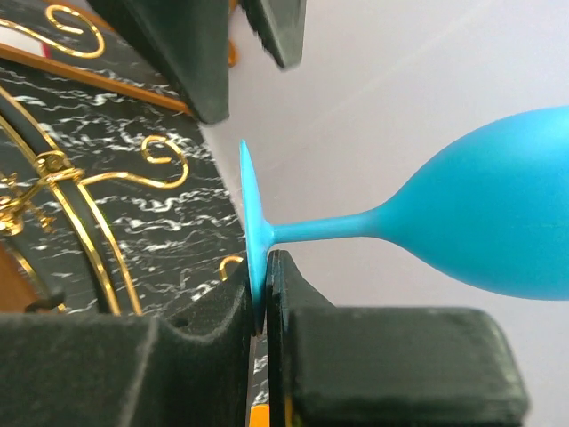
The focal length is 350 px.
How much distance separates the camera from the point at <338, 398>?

about 3.4 centimeters

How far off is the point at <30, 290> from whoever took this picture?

about 40.3 centimeters

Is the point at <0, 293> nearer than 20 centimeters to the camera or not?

no

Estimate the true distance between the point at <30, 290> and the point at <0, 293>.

about 2.9 centimeters

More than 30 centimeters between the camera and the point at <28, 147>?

no

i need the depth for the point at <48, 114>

about 53.1 centimeters

